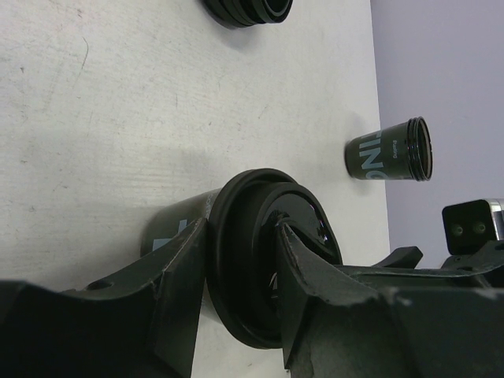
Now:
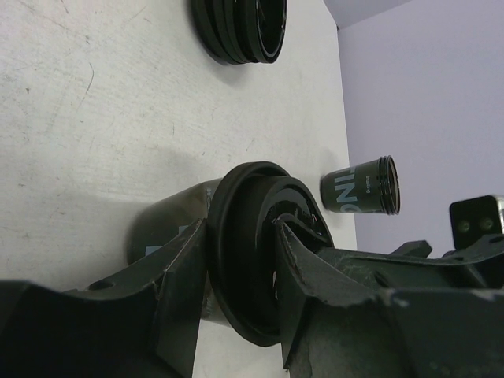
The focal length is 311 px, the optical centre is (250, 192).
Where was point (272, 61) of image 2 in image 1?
[281, 21]
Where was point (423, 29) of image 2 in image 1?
out of view
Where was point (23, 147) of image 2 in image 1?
[22, 125]
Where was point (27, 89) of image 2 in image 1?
[22, 68]
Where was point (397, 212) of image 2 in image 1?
[428, 177]
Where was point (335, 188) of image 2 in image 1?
[359, 154]
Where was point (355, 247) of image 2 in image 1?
[385, 215]
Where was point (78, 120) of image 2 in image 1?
[75, 96]
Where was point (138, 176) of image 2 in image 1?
[140, 149]
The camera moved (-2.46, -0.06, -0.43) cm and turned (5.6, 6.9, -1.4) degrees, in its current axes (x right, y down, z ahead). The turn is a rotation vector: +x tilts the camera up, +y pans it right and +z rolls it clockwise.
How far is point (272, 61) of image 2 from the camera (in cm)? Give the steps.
Match in image 1: (281, 21)
Lens distortion: small
Without the rotation = (281, 21) rotated by (-5.6, -6.9, 1.4) degrees = (246, 60)
Disparity in x = 246 - 272 = -26 px
Pixels from centre = 246 - 250 = -4 px
Depth = (focal length * move right - pixels from centre * move ahead) / disparity = (311 * (-2.46) - (-4) * (-0.43)) / (-26) = (-765.06 - 1.72) / (-26) = -766.78 / (-26) = 29.5 cm
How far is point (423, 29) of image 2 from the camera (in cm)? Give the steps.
Match in image 1: out of view, so can't triangulate
Estimated depth: about 67.3 cm
